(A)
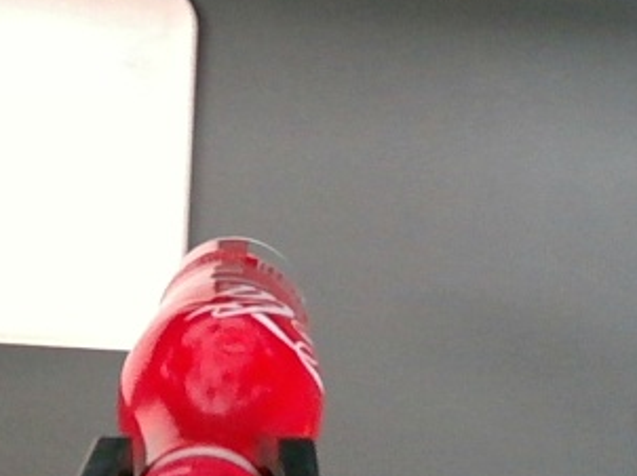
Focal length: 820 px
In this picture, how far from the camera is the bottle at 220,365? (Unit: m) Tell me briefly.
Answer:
0.179 m from the camera.
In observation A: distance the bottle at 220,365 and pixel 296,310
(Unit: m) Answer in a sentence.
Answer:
That's roughly 0.060 m.
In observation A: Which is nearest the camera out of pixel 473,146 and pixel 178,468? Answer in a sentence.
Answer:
Pixel 178,468 is closest.
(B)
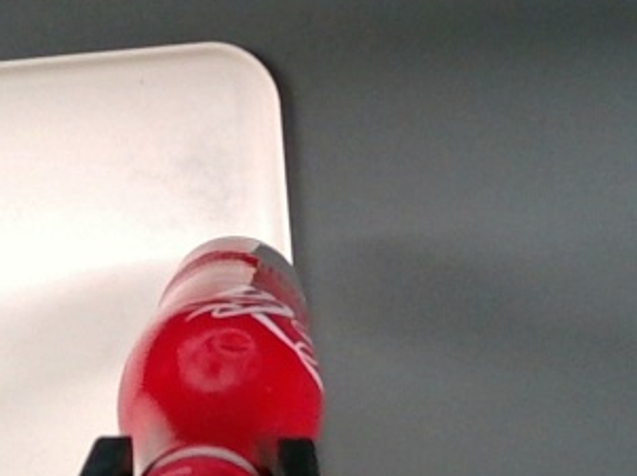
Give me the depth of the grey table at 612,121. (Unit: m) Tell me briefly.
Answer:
Roughly 0.425 m.
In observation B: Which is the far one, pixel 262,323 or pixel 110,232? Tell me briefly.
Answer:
Pixel 110,232, I'd say.
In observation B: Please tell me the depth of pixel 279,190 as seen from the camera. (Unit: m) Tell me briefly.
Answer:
Roughly 0.417 m from the viewpoint.
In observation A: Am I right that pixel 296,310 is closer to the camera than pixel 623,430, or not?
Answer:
yes
